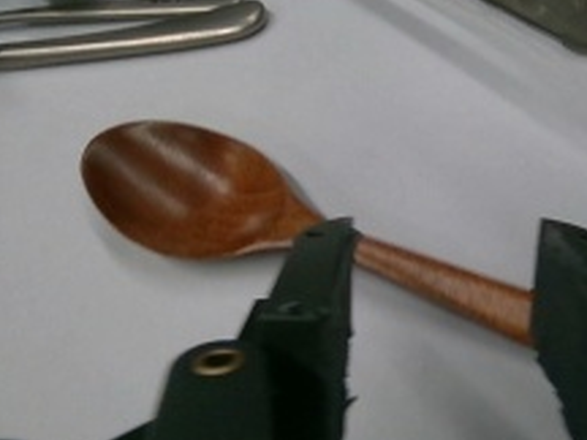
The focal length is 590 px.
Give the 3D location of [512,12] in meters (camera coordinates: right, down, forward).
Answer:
(0.077, -0.074, 0.200)

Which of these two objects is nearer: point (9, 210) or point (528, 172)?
point (528, 172)

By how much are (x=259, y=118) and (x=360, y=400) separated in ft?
0.341

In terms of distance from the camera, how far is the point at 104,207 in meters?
0.178

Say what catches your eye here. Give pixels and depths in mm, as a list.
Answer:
- glossy brown wooden spoon (218,202): 168 mm

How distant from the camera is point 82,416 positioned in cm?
16.0

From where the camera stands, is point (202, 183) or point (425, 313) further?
point (202, 183)

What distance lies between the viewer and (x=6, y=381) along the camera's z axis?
17.2 centimetres

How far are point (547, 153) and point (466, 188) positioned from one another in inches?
1.05

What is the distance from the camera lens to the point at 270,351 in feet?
0.240

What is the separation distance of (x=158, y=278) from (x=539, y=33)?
5.75 inches

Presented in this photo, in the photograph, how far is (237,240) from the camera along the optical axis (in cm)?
16.3

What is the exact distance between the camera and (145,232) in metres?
0.172

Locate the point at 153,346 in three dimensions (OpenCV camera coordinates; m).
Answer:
(-0.036, 0.034, 0.165)

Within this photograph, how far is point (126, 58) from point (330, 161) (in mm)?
105

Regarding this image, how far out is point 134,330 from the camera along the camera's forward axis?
6.69 inches

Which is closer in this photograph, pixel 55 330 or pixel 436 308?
pixel 436 308

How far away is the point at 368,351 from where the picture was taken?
0.481 ft
